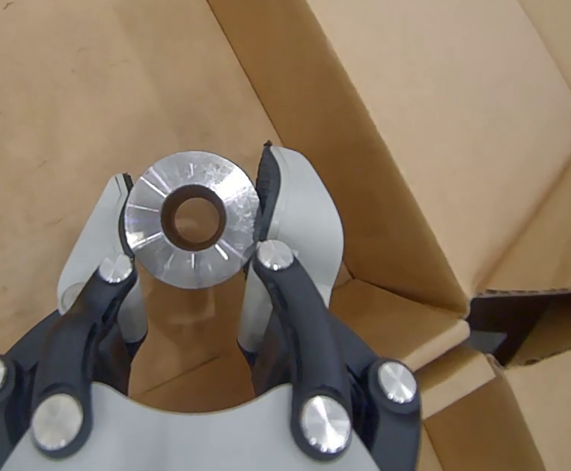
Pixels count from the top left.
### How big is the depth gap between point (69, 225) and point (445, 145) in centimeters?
2.4

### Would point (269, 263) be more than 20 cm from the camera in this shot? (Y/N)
N.

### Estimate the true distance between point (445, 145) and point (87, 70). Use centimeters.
15.6

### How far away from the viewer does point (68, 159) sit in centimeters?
14.8

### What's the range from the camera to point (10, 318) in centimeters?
14.5

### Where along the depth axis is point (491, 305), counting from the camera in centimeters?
12.0

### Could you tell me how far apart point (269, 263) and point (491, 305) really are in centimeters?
7.1

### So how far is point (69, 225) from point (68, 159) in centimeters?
3.1

